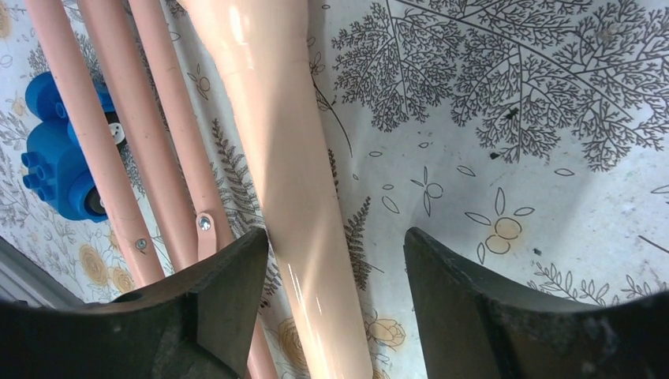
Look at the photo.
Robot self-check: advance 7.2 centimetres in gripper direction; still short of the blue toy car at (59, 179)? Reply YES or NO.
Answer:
NO.
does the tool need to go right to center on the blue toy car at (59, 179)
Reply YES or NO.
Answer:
NO.
